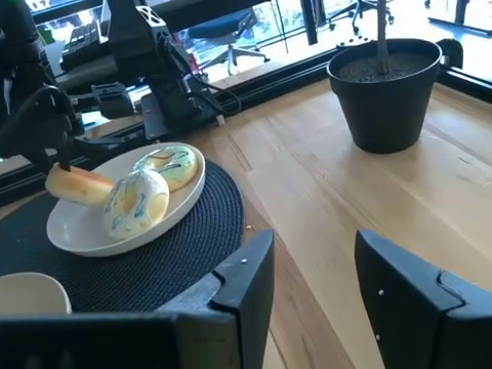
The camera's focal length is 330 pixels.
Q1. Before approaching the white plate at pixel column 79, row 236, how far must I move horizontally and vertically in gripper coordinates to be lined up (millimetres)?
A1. Left 256 mm, down 136 mm.

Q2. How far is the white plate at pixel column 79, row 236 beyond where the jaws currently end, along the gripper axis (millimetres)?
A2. Approximately 246 mm.

